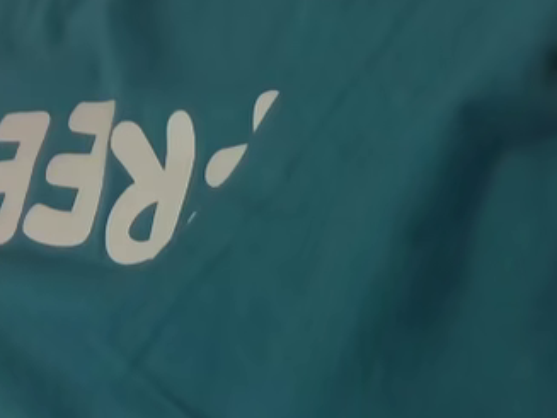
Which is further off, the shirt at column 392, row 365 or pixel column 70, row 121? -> Pixel column 70, row 121.
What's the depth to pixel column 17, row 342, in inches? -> 13.2 inches or so.
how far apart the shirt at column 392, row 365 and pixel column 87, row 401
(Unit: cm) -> Around 10.7 centimeters, point to point.
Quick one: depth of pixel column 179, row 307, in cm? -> I'd estimate 29.6 centimeters.
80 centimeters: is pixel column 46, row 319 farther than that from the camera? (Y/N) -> N
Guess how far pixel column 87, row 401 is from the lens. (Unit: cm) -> That's 30.7 centimeters.
